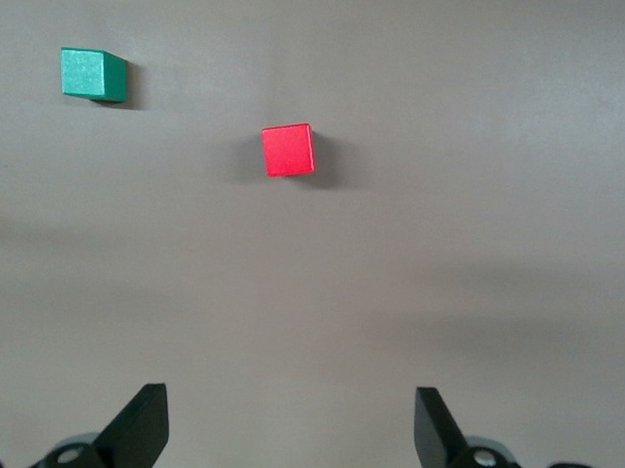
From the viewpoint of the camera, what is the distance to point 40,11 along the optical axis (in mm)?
517

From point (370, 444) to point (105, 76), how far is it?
1.951 feet

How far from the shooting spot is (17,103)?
539 mm

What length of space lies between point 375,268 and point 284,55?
0.290 meters

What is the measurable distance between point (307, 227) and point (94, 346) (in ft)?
1.147

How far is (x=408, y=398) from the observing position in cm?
59.0

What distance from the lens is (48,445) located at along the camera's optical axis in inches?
25.02

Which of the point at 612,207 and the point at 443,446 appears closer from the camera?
the point at 443,446

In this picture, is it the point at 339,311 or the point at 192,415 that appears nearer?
the point at 339,311

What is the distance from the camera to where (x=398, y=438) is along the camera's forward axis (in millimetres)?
603

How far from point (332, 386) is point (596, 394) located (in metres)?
0.372

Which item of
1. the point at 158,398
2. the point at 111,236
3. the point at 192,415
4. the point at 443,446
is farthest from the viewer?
the point at 192,415

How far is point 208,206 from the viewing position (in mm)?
552

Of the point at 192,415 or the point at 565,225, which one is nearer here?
the point at 565,225

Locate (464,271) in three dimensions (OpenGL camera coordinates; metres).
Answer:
(0.200, -0.049, -0.550)

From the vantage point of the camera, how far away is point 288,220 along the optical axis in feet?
1.805

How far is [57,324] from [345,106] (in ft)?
1.627

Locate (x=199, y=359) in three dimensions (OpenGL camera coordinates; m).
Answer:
(-0.160, -0.177, -0.595)

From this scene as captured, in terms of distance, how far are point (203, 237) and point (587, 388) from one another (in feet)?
1.874

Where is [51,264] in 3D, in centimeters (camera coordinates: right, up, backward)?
(-35.5, -4.2, -57.9)

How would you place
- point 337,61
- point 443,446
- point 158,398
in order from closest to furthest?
point 443,446, point 158,398, point 337,61

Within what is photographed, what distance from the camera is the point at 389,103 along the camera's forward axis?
516 mm

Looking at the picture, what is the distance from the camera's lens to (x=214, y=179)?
54.5cm
